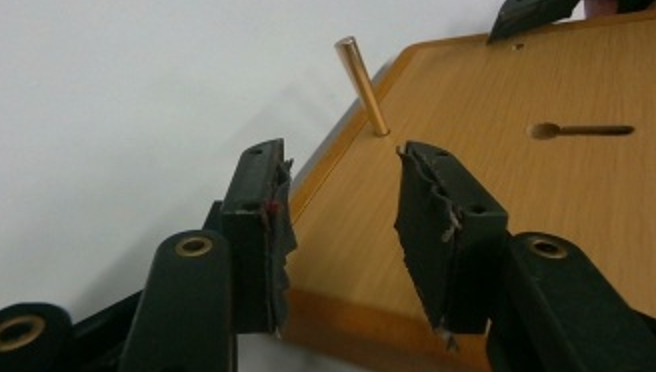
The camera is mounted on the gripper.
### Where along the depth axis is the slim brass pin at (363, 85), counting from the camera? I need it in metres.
I'd estimate 0.160 m.

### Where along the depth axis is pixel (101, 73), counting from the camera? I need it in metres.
I'd estimate 0.180 m.

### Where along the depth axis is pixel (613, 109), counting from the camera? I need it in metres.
I'd estimate 0.139 m.

